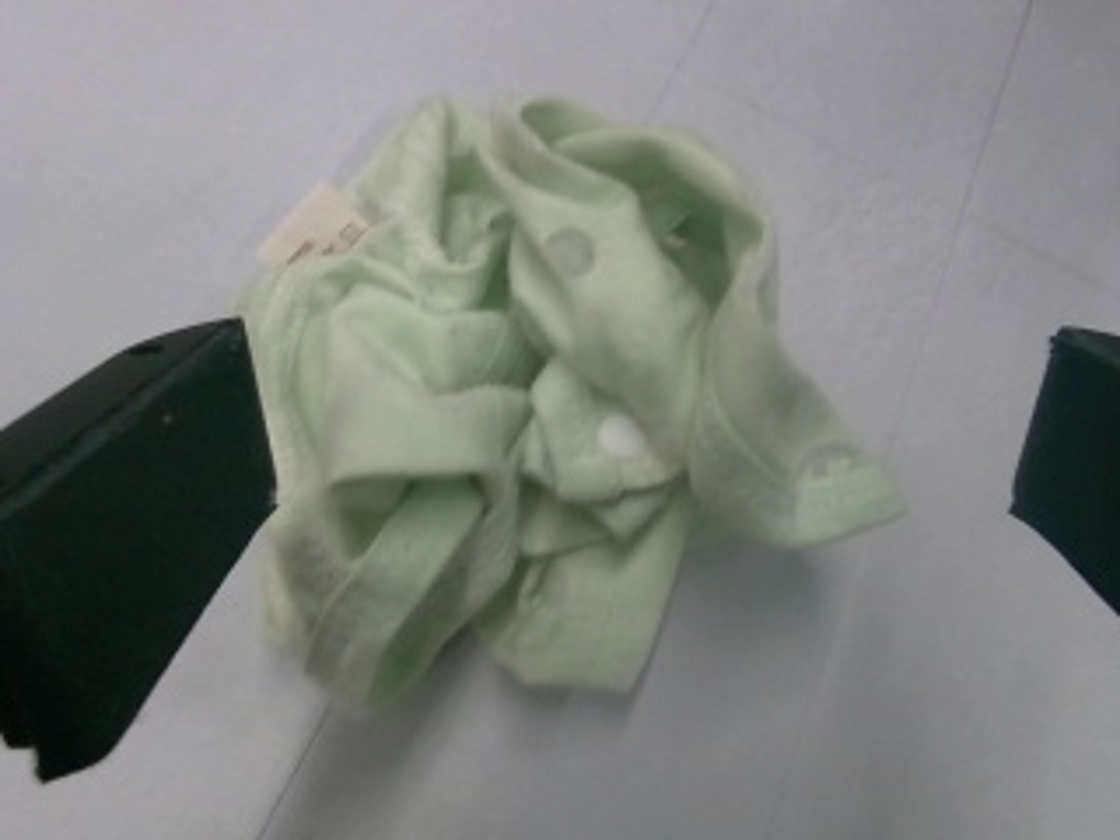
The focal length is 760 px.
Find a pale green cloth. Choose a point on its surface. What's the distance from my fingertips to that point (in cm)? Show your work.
Where the fingertips would meet: at (625, 387), depth ≈ 10.8 cm
Pale green cloth: at (537, 393), depth ≈ 13.9 cm
Forward = object depth - fingertip depth = 13.9 - 10.8 = 3.1 cm
Right of the fingertips ≈ -1.5 cm
Down from the fingertips ≈ 0.0 cm
Total distance = √(forward² + right² + down²) = √(3.1² + (-1.5)² + 0.0²) = 3.4 cm
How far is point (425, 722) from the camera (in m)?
0.152
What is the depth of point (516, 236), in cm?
14.3
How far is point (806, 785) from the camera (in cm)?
16.1
